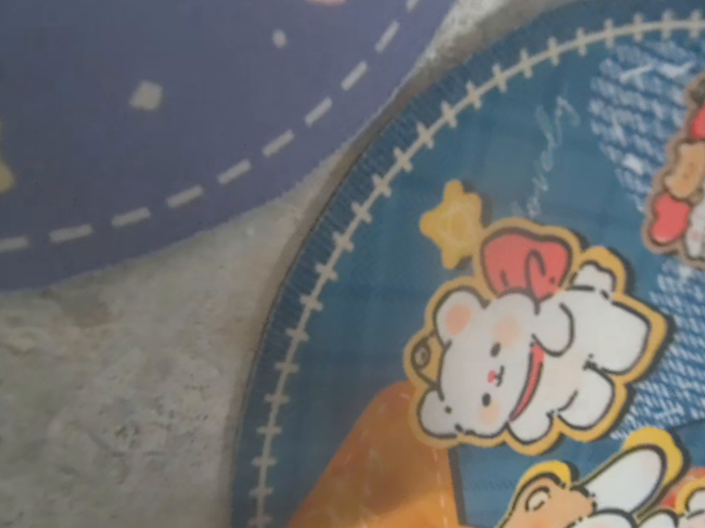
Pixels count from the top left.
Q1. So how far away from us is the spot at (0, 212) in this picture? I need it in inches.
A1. About 2.8 in.

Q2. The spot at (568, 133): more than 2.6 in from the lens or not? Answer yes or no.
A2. yes

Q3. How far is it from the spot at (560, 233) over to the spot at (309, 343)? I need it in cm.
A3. The distance is about 5.2 cm.

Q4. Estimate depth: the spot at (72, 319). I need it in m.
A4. Maybe 0.076 m.

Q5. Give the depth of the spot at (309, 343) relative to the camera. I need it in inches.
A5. Estimated at 3.5 in.

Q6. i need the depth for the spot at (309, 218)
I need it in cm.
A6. Approximately 8.7 cm.

